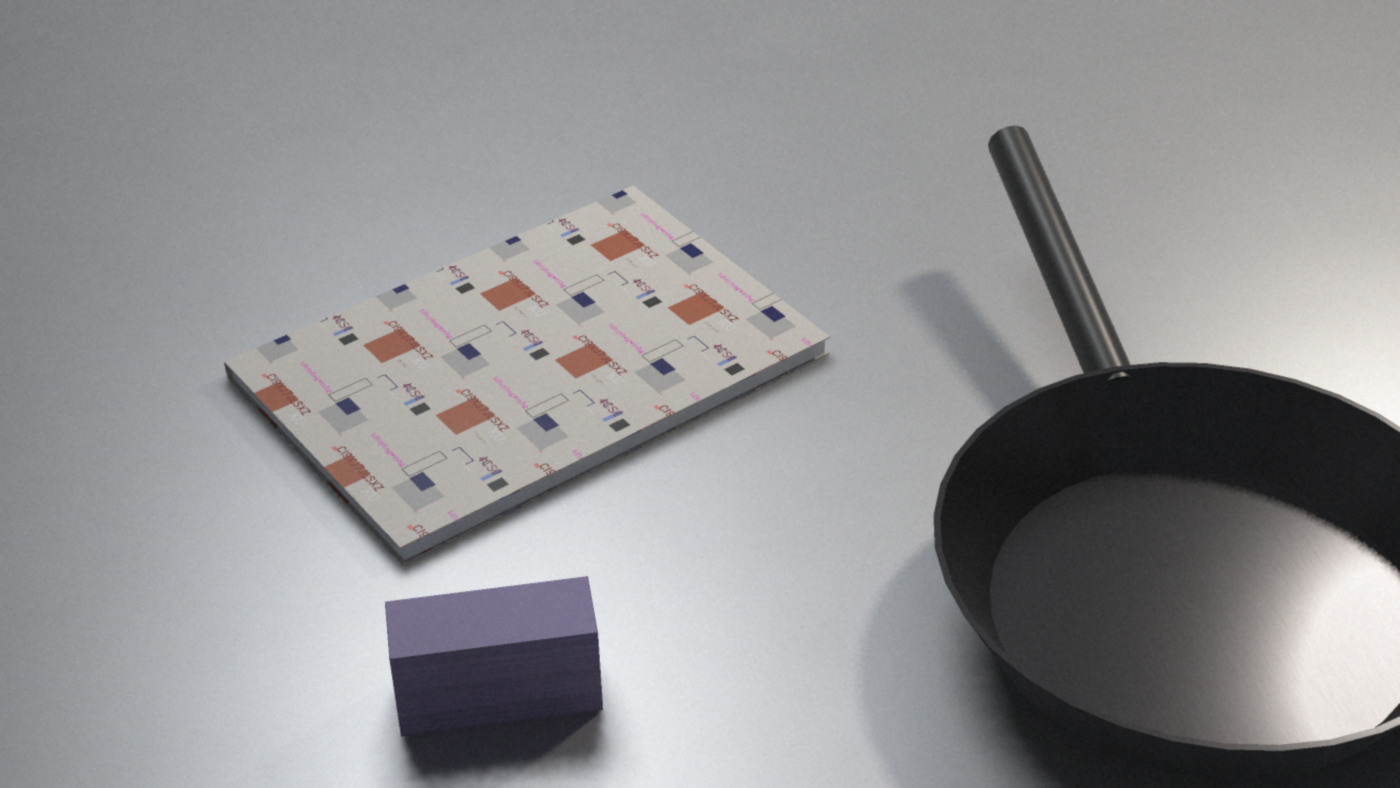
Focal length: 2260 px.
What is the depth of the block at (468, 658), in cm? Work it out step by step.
True size ≈ 8.5 cm
Endpoints: (391, 669), (598, 642)
Apparent size = sqrt((598 - 391)^2 + (669 - 642)^2) = 209 px
Distance from the camera = focal length * true size / apparent size = 2260 * 8.5 / 209 = 91.9 cm
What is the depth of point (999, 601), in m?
0.995
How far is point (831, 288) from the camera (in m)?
1.181
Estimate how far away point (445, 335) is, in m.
1.137
